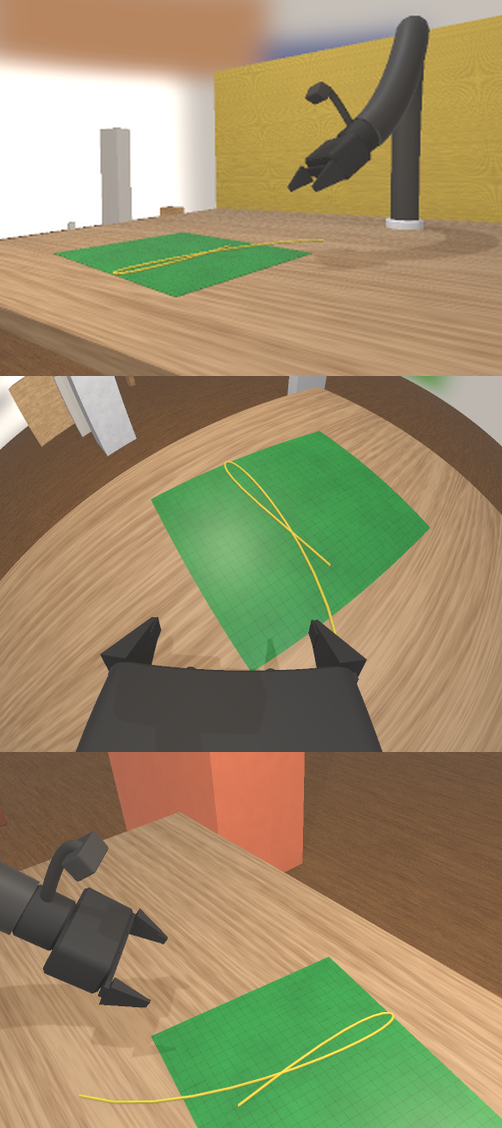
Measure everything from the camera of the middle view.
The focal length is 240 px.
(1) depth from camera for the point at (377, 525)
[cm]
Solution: approximately 33.1 cm
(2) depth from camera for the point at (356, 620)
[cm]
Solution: approximately 26.7 cm
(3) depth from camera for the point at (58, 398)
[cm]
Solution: approximately 144.7 cm
